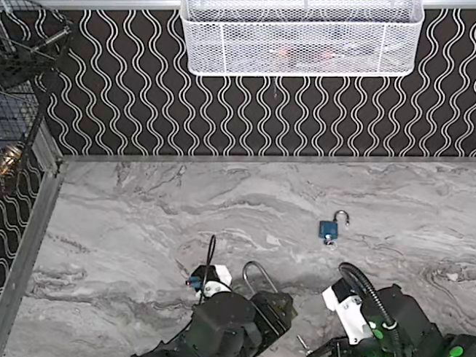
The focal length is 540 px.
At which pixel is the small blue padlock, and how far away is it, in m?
(328, 231), 1.090 m
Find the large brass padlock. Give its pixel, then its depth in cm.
(243, 280), 105.7 cm
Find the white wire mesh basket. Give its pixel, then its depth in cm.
(264, 32), 61.6 cm
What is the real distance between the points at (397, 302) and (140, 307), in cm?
53.7
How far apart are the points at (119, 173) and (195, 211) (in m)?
0.21
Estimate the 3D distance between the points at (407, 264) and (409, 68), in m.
0.37
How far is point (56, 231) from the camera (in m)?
1.11
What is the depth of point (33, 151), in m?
1.21
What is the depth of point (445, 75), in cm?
110.8
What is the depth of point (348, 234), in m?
1.10
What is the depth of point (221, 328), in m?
0.61
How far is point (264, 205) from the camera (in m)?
1.15
